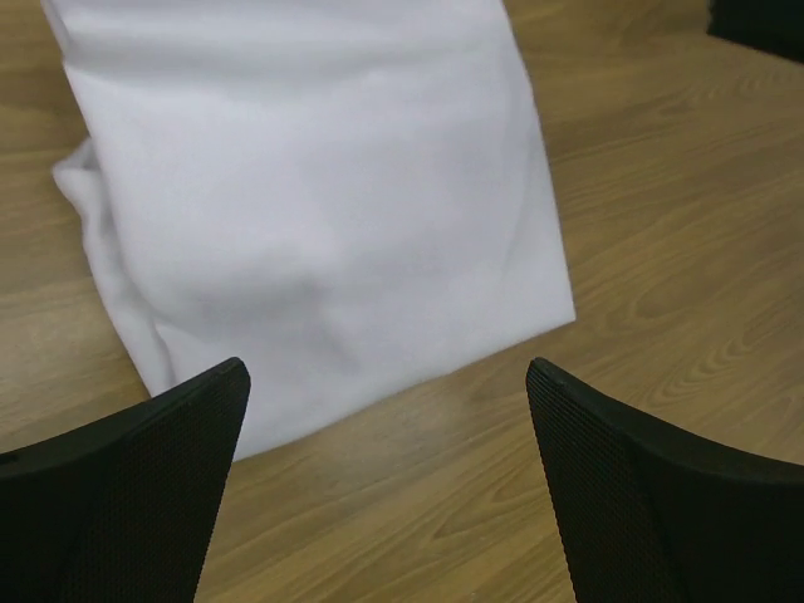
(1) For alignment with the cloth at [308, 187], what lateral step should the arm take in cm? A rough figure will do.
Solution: Roughly 4 cm left for the cloth at [308, 187].
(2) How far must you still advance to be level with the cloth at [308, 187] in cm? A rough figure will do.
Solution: Looks like 11 cm.
